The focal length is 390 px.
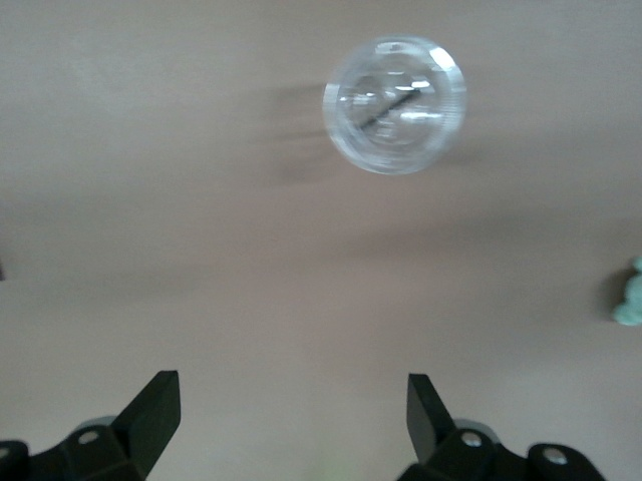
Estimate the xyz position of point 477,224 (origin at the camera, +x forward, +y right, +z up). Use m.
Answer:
(0.467, 0.186, 0.021)

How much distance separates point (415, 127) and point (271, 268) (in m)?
0.256

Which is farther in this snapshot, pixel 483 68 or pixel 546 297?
pixel 546 297

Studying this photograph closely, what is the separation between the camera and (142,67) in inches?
15.70

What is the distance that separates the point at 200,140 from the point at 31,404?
44.8 centimetres

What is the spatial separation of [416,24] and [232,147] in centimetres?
23.1

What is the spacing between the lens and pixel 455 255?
480 millimetres

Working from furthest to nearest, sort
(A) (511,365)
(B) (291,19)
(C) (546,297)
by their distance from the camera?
(A) (511,365) > (C) (546,297) > (B) (291,19)

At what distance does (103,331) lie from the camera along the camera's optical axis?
50.2cm

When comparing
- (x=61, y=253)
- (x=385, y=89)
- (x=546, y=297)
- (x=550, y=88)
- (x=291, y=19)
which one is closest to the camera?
(x=385, y=89)

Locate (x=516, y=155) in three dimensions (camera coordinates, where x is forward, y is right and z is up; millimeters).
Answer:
(440, 220, 99)

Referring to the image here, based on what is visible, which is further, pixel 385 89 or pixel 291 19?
pixel 291 19

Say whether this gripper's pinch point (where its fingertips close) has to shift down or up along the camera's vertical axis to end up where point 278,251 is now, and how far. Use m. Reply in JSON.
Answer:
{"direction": "up", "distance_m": 0.049}

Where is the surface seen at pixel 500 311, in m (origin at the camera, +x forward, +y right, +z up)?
(0.508, 0.232, -0.091)

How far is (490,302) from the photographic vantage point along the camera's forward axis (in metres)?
0.503

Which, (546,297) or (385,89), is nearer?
(385,89)

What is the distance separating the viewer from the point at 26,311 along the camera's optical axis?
1.603 ft

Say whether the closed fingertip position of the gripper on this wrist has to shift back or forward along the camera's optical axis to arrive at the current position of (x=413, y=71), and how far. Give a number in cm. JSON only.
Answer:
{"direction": "forward", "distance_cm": 11.7}

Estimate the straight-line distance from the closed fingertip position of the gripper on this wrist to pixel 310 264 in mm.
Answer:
316

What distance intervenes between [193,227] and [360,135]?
250 millimetres

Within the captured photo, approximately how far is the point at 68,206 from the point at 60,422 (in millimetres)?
326

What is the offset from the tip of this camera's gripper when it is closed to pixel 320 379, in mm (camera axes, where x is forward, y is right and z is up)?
(373, 7, -131)

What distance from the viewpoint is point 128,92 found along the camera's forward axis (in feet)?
1.334

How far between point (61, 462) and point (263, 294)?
39.2 cm

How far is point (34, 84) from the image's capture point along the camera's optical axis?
40.1cm

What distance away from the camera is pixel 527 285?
0.497 m

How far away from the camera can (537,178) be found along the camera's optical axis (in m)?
0.450
